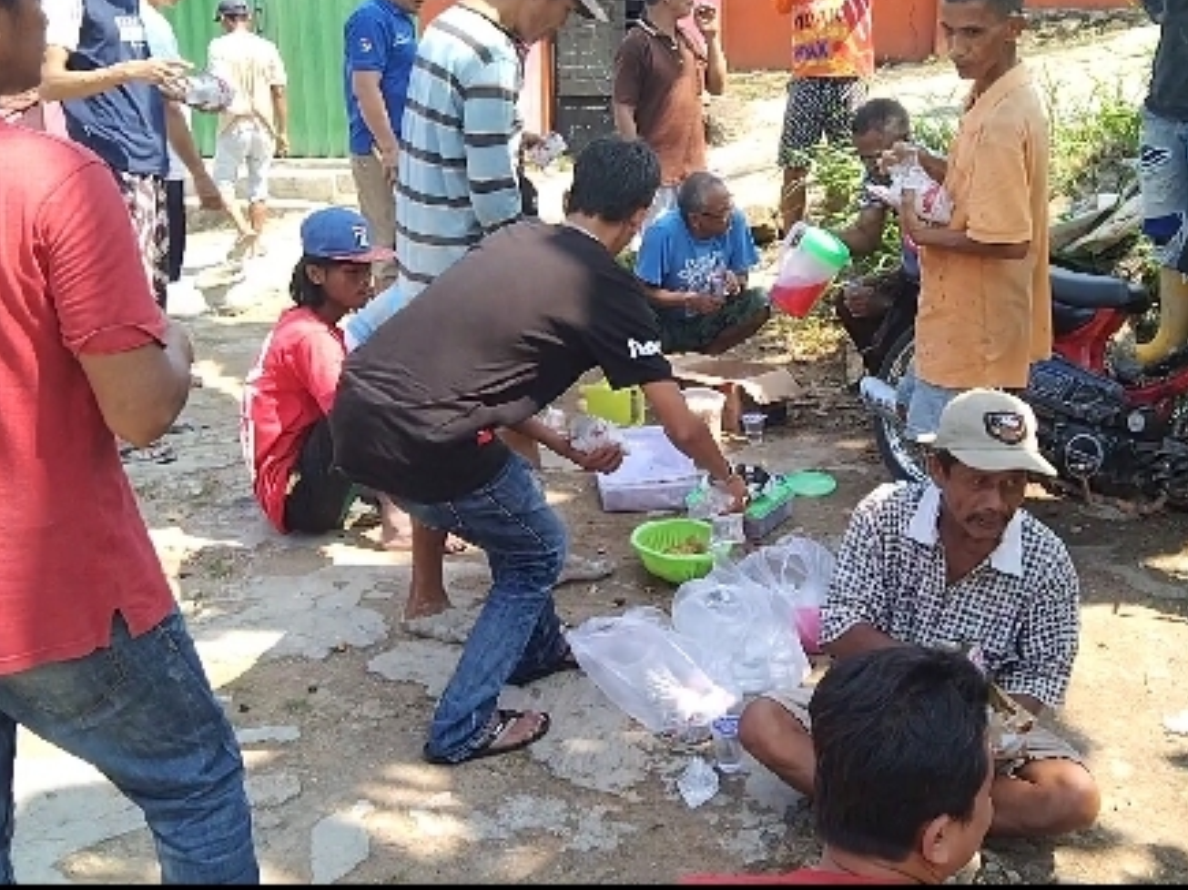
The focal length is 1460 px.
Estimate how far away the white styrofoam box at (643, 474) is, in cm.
518.0
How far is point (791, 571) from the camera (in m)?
4.395
